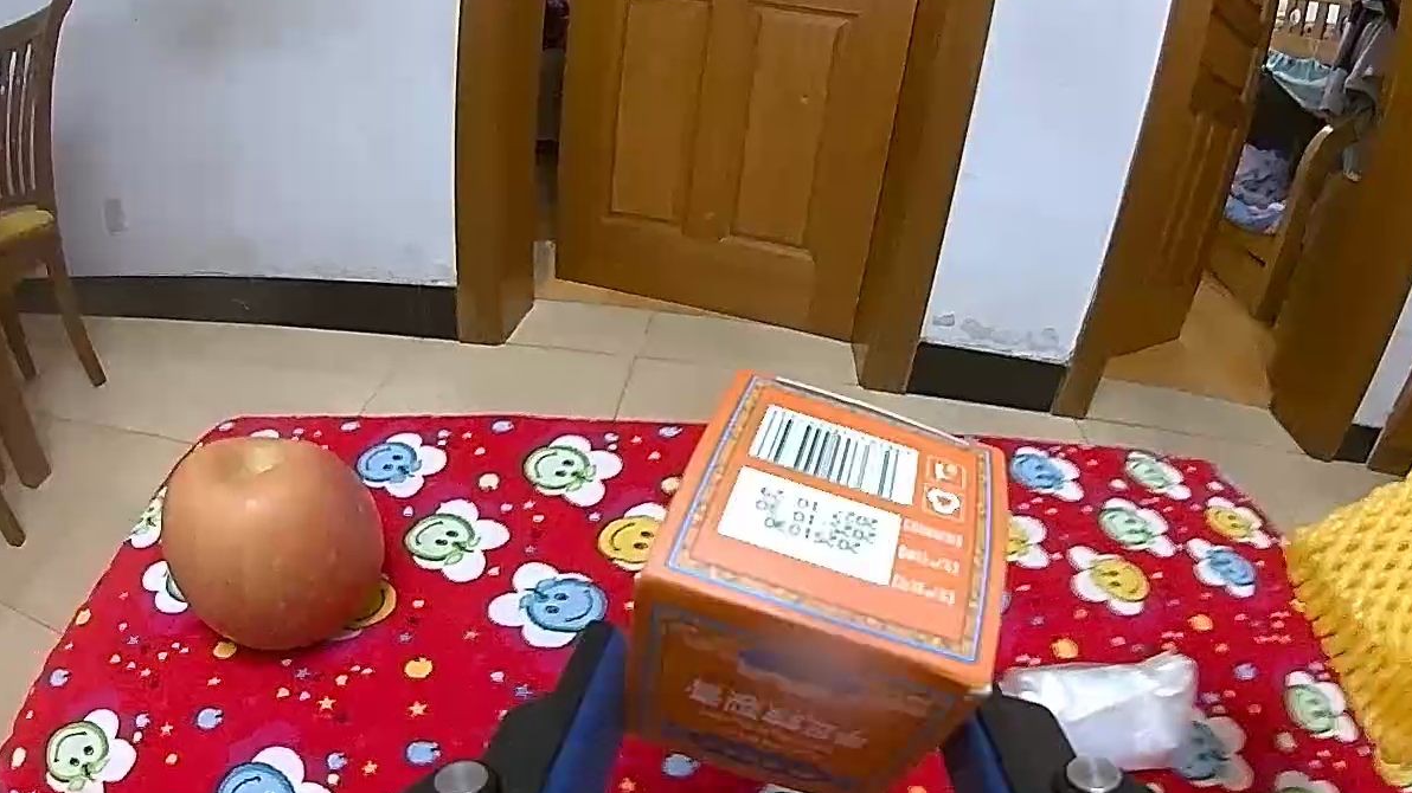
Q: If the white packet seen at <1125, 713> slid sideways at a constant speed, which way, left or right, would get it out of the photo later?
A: left
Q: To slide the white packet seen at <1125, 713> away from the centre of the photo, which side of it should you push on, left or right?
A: left
